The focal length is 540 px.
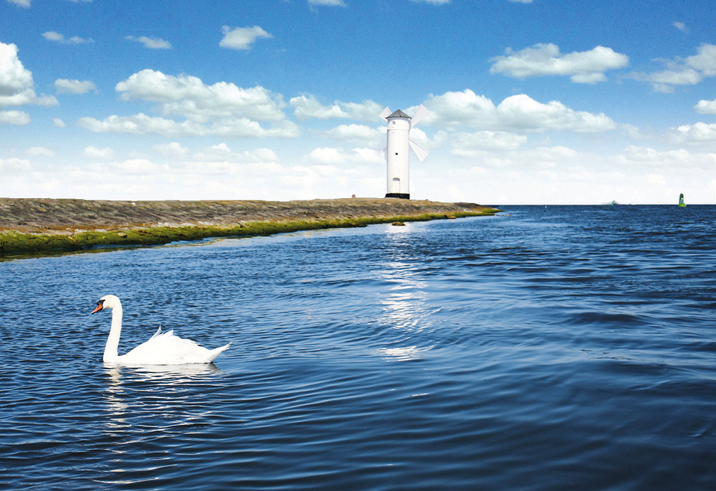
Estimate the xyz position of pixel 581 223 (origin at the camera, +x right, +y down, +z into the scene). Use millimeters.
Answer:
(27934, -2758, 67625)

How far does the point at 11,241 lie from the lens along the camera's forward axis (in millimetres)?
29812

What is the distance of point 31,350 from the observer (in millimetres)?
9172

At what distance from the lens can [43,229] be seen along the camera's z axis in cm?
3378

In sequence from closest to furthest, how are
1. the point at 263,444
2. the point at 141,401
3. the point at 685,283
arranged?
the point at 263,444 < the point at 141,401 < the point at 685,283

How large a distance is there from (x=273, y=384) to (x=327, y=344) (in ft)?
7.99

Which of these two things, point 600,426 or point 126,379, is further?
point 126,379

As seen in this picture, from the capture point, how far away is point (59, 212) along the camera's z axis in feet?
127

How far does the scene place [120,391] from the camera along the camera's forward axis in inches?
277

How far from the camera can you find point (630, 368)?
7480 mm

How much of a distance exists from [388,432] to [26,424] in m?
3.87

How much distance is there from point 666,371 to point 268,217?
50907 mm

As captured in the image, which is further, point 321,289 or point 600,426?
point 321,289

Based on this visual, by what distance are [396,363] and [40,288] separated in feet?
43.2

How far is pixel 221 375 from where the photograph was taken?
7.73 metres

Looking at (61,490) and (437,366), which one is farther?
(437,366)

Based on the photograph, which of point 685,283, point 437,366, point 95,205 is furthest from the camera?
point 95,205

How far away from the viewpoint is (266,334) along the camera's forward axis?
10.5m

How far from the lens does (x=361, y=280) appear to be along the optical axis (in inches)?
720

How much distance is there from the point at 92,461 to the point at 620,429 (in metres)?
4.97

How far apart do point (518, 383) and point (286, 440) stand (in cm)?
323

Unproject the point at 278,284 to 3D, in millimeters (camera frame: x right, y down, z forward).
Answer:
(-2575, 1268, 17625)

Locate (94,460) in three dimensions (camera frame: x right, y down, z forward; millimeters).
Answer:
(-2392, 1948, 4910)
